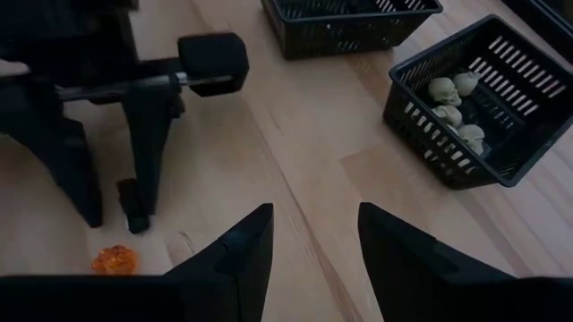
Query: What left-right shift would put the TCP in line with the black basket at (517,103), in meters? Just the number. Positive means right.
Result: 0.21
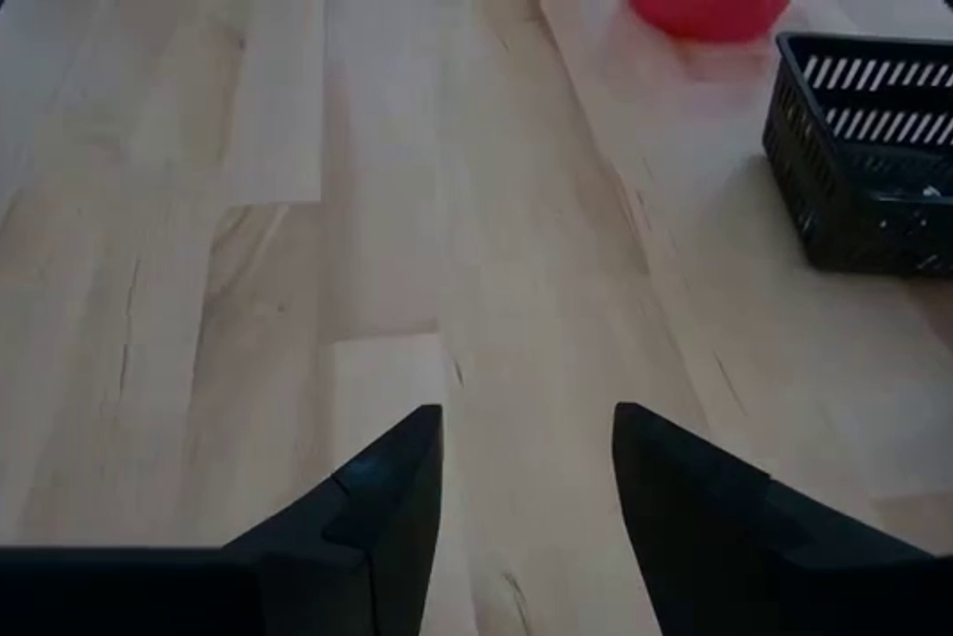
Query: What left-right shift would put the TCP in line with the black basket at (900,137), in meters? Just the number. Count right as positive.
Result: 0.21
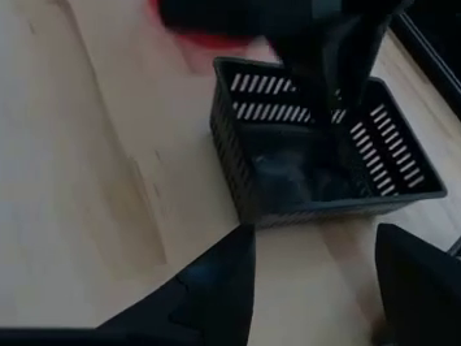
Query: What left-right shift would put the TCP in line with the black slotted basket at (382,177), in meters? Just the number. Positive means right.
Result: 0.08
